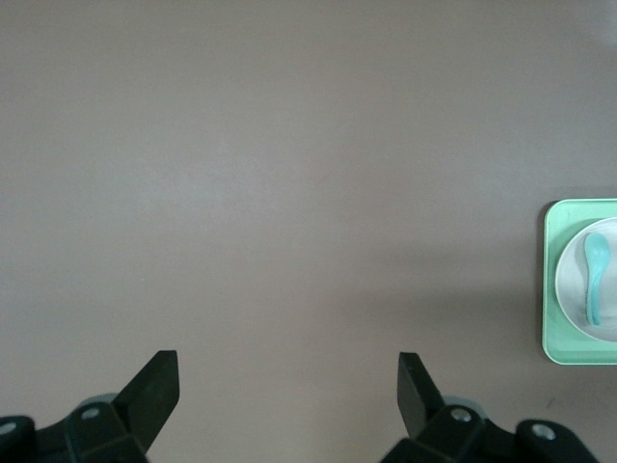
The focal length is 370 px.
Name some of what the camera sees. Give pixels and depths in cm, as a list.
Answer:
- tray (549, 280): 59.5 cm

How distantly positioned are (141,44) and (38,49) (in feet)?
0.555

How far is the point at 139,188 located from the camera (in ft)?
1.990

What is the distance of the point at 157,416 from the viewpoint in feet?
0.431

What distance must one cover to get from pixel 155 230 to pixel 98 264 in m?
0.113

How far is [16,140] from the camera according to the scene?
1.997 ft

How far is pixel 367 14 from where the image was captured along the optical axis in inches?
22.99

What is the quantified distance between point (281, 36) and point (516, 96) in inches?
15.11

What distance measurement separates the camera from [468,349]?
23.79 inches

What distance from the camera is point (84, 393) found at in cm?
62.6

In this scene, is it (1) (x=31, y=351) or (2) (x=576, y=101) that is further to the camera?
(1) (x=31, y=351)

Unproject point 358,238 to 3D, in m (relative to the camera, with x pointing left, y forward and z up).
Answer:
(-0.075, 0.600, -0.005)

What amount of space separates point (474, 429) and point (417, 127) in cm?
55.4

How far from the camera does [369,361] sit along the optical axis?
1.998 feet

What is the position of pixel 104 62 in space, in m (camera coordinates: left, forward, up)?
(0.335, 0.599, 0.280)

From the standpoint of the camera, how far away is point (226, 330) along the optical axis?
613 millimetres

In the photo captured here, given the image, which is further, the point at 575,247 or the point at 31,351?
the point at 31,351
